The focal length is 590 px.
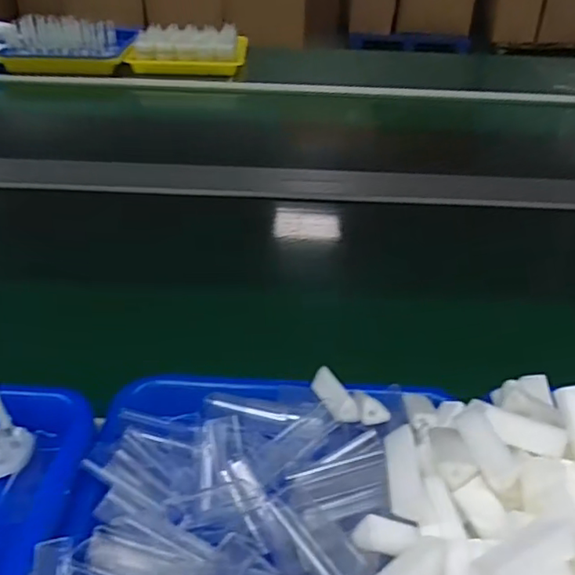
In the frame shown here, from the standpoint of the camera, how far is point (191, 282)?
27.08 inches

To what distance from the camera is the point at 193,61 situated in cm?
124.6

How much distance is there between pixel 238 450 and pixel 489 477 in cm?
14.6

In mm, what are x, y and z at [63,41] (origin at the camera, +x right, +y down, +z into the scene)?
(-463, -509, 1228)

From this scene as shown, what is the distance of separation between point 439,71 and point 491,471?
5.150 ft

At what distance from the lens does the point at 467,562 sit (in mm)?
265

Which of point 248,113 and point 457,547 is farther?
point 248,113

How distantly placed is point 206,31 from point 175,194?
77.5 cm

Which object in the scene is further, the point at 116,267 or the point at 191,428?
the point at 116,267

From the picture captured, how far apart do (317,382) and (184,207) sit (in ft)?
1.116

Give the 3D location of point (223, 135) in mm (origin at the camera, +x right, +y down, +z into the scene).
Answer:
(-161, -382, 1493)

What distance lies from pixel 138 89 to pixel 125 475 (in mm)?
1130

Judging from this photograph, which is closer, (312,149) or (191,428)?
(191,428)

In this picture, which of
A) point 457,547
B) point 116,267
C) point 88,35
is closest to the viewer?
point 457,547

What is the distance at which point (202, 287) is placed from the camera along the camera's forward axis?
0.696m

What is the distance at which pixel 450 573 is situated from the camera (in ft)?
0.864

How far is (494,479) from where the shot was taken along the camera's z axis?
11.92 inches

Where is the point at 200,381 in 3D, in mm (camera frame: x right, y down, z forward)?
(-62, 67, 423)

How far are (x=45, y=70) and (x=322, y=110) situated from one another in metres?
0.728

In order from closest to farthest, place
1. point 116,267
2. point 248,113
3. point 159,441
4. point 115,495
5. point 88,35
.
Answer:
point 115,495, point 159,441, point 116,267, point 88,35, point 248,113

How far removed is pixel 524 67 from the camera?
1.539 m

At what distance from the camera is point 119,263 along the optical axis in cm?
62.9

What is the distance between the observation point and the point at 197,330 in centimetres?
68.9
